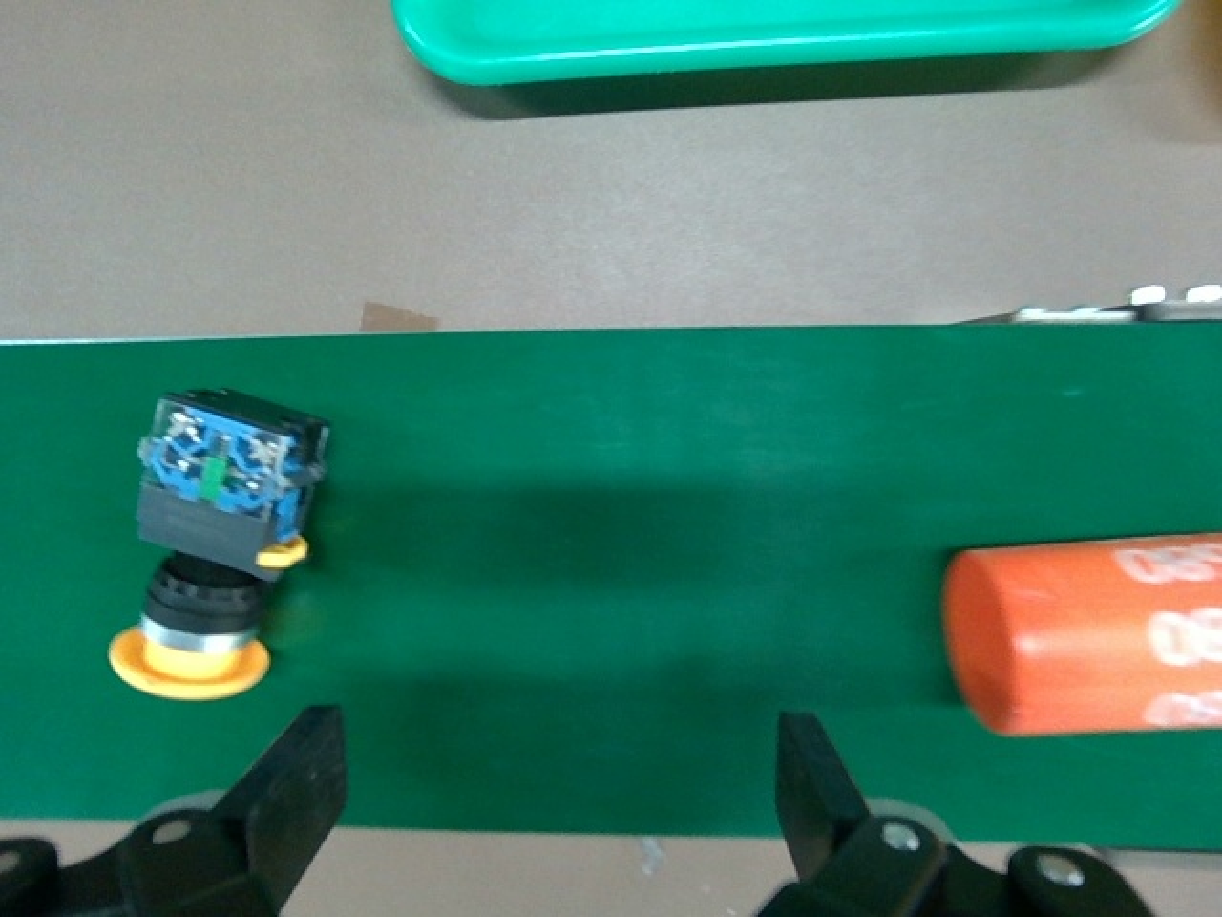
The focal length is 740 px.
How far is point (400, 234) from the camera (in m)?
0.271
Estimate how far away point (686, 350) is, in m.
0.201
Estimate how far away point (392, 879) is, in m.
0.303
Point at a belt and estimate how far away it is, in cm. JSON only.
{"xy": [611, 593], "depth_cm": 21.1}
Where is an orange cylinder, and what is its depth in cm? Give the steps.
Location: (1089, 640)
Edges: (1080, 541), (1088, 732)
Apparent size = sqrt((1088 - 1080)^2 + (732 - 541)^2) = 191 px
Actual size ≈ 4.7 cm
Depth = focal length * actual size / apparent size = 740 * 4.7 / 191 = 18.2 cm
